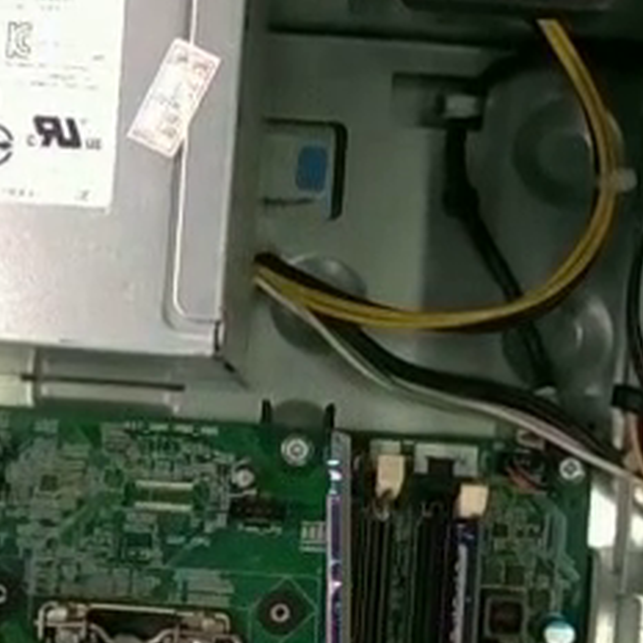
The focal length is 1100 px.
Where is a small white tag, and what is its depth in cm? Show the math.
Pixel: (186, 73)
Endpoints: (149, 148), (200, 47)
Size in pixels = sqrt((200 - 149)^2 + (148 - 47)^2) = 113 px
True size ≈ 1.5 cm
Depth = focal length * true size / size in pixels = 1100 * 1.5 / 113 = 14.6 cm
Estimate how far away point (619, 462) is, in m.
0.276
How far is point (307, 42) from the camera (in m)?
0.300
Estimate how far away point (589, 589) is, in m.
0.294
